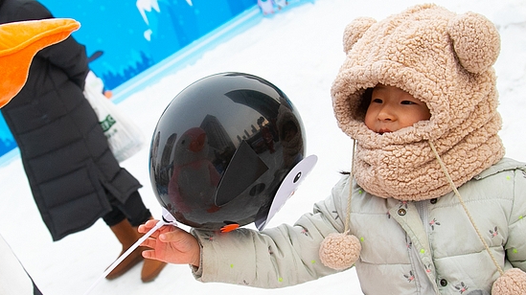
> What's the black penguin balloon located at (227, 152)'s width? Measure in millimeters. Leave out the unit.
251
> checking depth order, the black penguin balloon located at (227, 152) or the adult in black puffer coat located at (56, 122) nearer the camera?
black penguin balloon
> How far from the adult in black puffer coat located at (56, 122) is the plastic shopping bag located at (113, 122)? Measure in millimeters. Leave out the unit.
302
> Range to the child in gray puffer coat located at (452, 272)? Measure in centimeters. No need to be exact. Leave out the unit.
153
